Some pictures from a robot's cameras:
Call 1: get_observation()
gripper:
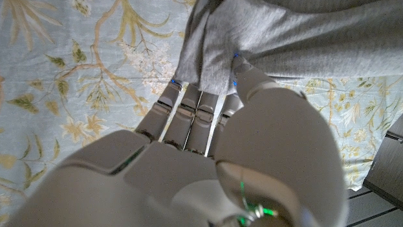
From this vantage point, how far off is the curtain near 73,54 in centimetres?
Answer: 34.4 cm
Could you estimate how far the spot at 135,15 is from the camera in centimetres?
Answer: 34.6 cm
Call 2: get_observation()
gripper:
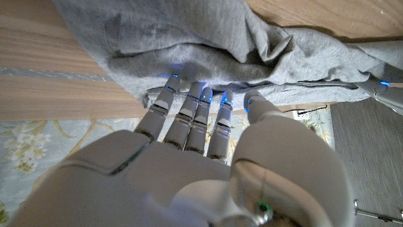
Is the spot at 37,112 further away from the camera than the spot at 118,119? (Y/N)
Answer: N
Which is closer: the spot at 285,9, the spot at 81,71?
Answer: The spot at 285,9
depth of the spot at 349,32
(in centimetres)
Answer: 15.5 cm
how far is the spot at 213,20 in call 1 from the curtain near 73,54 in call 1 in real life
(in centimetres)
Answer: 38.3 cm
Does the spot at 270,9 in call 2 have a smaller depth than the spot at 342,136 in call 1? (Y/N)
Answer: Y
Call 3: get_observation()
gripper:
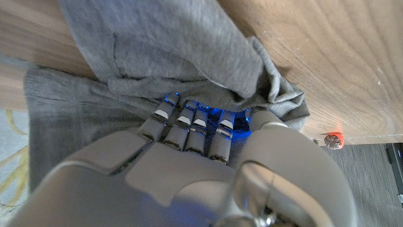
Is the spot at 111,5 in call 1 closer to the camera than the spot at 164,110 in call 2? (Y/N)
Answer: N
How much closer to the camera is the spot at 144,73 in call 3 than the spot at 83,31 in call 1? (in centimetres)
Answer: 22.2 cm
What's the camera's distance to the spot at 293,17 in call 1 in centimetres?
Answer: 12.0 cm
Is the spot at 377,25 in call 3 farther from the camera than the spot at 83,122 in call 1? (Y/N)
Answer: N
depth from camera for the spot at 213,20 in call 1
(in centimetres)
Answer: 12.0 cm
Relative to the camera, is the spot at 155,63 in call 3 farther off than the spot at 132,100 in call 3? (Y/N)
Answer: N
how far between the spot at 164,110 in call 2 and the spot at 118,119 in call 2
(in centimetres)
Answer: 37.5 cm
